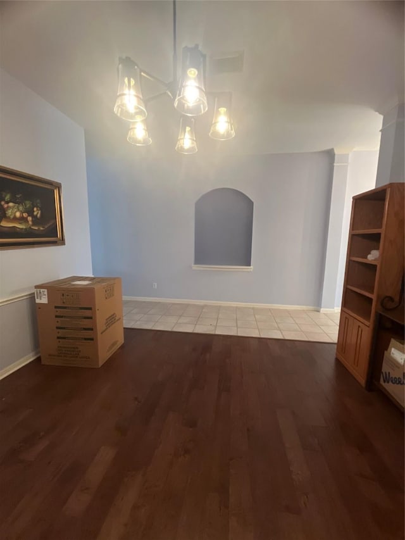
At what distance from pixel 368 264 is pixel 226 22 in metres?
2.44

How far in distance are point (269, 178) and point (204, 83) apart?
9.30 feet

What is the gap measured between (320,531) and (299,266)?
3.62m

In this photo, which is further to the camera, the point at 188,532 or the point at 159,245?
the point at 159,245

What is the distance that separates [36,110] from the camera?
2381 mm

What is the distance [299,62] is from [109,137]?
8.38ft

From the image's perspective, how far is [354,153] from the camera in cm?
380

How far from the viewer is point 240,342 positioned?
288 centimetres

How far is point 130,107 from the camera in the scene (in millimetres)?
1610

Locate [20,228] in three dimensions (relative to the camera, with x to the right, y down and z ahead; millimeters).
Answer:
(-1785, -410, 2229)

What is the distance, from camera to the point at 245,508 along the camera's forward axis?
1.13 metres

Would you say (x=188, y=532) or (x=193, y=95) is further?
(x=193, y=95)

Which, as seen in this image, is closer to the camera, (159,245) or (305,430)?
(305,430)

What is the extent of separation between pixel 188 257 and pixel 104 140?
2312 millimetres

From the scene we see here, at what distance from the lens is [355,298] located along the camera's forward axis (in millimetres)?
2484

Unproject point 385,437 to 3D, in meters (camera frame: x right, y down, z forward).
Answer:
(1.25, 1.15, 1.55)

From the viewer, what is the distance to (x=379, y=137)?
3207 mm

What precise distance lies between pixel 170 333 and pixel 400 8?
3465 millimetres

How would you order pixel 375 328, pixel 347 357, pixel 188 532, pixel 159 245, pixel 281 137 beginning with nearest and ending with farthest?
pixel 188 532
pixel 375 328
pixel 347 357
pixel 281 137
pixel 159 245

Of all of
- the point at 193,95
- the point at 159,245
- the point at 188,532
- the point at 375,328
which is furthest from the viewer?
the point at 159,245

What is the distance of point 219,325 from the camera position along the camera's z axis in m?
3.45

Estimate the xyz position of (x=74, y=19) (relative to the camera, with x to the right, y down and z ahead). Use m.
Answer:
(-0.87, -1.70, 1.54)

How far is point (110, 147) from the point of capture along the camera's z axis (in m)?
3.60
